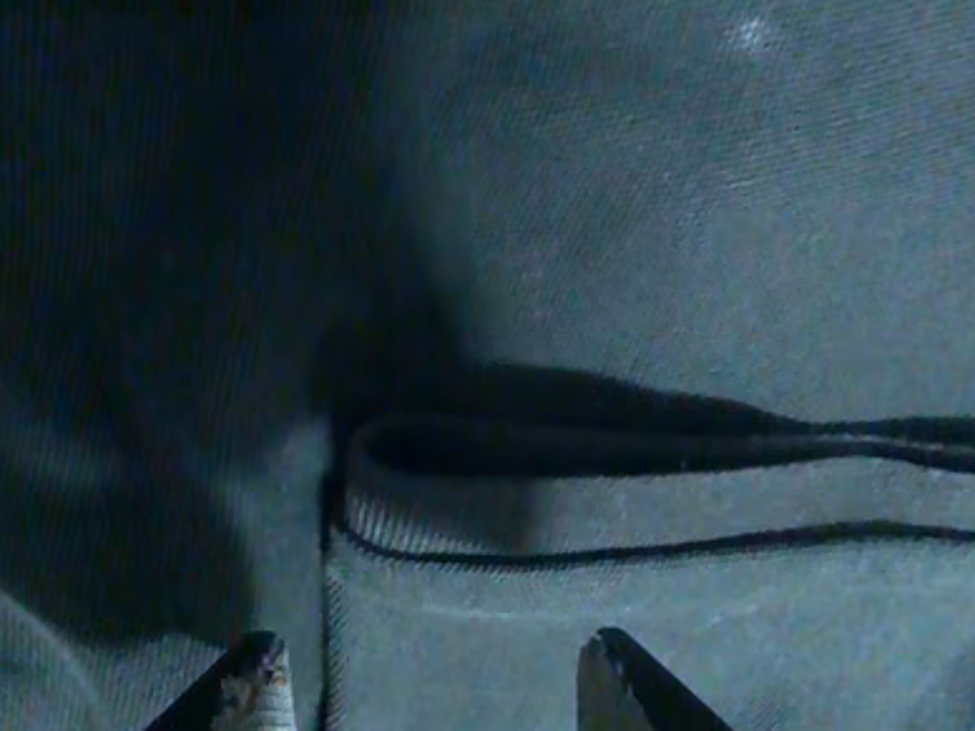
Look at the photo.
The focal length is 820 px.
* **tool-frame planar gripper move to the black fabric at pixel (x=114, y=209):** left: 3.7 centimetres, up: 4.9 centimetres
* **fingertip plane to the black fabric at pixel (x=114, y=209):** 2.3 centimetres
